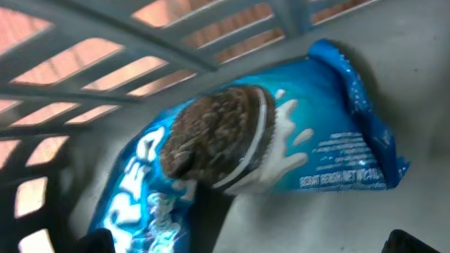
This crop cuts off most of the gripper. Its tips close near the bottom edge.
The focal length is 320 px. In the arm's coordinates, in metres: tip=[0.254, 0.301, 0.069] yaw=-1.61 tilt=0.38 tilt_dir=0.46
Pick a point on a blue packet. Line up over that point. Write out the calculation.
Blue packet: at (285, 133)
Going straight down, the gripper lands at: (266, 196)
Gap right in the image ≈ 0.011 m
Gap up in the image ≈ 0.033 m
Image right, in the arm's axes = (cos(yaw), sin(yaw)) = (cos(-1.61), sin(-1.61)) = (-0.039, -0.999)
Image up, in the arm's axes = (-sin(yaw), cos(yaw)) = (0.999, -0.039)
Move = gap right × image right + gap up × image up = 0.011 × (-0.039, -0.999) + 0.033 × (0.999, -0.039) = (0.033, -0.012) m
Goal = tip + move = (0.254, 0.301) + (0.033, -0.012) = (0.287, 0.289) m
Length of the move = √(0.033² + (-0.012)²) = 0.035 m
Lined up before moving (within 0.02 m)? 0.035 ≥ 0.02, so no
